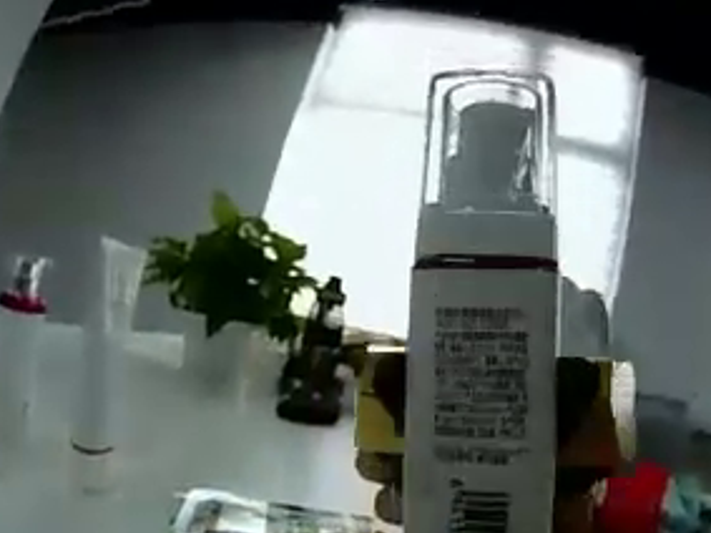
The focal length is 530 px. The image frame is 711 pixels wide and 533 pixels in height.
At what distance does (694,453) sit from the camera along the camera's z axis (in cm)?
193.9

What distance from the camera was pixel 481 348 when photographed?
98mm

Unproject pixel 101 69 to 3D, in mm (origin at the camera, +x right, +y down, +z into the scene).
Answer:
(-1735, -1328, 3104)

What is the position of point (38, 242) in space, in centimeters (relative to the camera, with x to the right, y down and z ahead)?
(-202.5, -20.7, 295.1)

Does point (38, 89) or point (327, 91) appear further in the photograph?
point (38, 89)

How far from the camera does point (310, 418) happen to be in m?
0.820

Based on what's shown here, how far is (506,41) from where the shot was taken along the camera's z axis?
101.17 inches

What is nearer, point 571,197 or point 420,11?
point 571,197

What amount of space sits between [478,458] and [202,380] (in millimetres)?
978

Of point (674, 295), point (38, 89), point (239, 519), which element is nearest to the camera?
point (239, 519)

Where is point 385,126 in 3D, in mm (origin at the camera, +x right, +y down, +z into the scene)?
(133, -697, 2606)

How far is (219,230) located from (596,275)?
185.4 cm

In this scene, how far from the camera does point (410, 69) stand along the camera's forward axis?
2.634 m

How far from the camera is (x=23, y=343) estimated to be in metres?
0.380

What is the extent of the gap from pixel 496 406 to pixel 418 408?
1.5 centimetres

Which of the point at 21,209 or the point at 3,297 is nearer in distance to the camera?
the point at 3,297

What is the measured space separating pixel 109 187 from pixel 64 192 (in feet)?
1.298

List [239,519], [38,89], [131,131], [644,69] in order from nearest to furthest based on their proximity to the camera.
[239,519], [644,69], [131,131], [38,89]

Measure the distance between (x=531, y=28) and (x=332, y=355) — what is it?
2362 mm

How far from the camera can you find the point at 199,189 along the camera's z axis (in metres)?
2.721

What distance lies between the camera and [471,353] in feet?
0.324

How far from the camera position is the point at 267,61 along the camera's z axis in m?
2.781

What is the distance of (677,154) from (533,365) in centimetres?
274.5
